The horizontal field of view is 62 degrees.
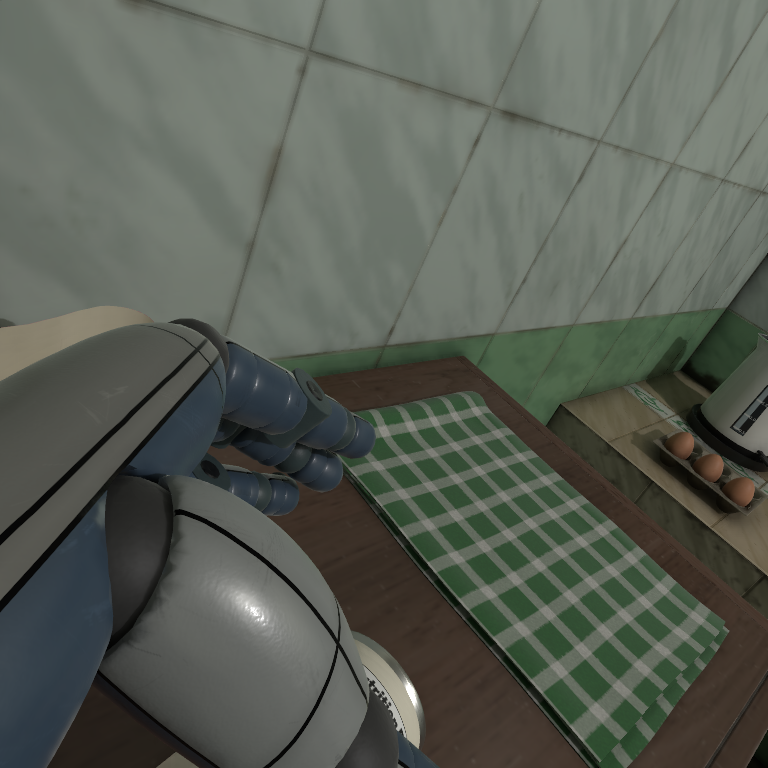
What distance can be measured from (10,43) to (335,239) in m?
0.26

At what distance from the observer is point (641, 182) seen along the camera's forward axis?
0.80m

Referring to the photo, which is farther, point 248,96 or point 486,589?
point 486,589

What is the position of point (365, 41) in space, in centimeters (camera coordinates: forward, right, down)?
(42.8, -1.2, -22.9)

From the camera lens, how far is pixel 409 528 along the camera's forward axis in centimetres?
48.8

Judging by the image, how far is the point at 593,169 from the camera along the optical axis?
712mm

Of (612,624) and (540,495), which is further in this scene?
(540,495)

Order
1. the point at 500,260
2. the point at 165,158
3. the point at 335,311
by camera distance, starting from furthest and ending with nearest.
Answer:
the point at 500,260 → the point at 335,311 → the point at 165,158

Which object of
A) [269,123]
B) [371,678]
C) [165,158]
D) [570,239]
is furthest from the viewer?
[570,239]

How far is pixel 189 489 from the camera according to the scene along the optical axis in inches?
3.31

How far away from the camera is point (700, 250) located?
3.598 ft

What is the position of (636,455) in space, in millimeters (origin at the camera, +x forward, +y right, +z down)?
(1082, 427, 121)

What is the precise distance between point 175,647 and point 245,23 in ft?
1.26

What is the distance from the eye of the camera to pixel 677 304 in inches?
47.38

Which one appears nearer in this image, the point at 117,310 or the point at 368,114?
the point at 117,310

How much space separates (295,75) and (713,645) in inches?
20.97

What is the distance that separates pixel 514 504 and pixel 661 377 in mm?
1012

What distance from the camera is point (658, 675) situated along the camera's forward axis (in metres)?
0.46

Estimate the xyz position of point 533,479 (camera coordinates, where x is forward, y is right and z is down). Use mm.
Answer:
(614, 143, 92)

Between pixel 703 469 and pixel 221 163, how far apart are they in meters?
0.93

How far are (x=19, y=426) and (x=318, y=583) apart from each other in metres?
0.04

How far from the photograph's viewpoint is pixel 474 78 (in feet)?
1.68

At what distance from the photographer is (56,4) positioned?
30.8 cm
